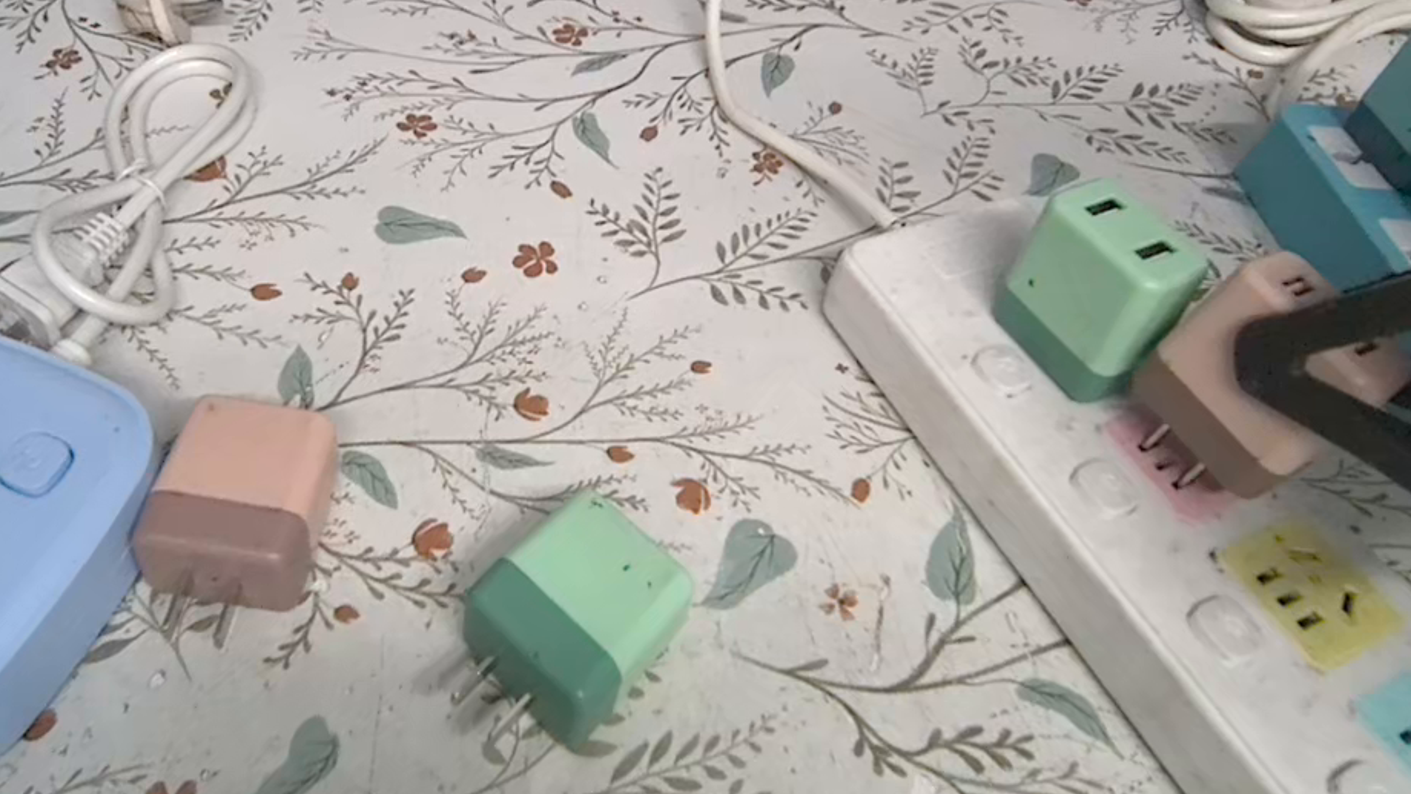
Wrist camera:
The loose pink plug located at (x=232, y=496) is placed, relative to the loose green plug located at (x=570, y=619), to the left in this shot.
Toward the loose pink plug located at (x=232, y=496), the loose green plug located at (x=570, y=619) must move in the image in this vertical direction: up.
